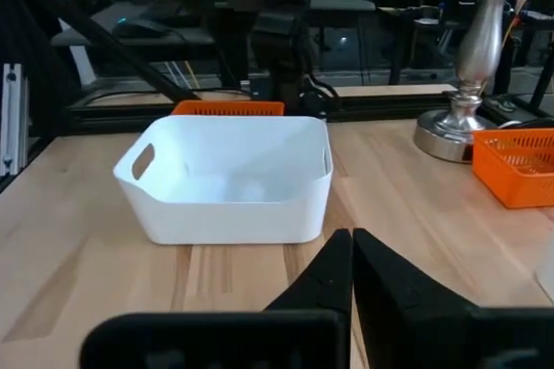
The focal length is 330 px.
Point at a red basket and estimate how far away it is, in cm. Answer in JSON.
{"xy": [538, 165], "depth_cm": 47.8}
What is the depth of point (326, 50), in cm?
343.7
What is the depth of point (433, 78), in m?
3.19
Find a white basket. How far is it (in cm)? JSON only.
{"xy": [230, 188], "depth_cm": 40.6}
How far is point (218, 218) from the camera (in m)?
0.30
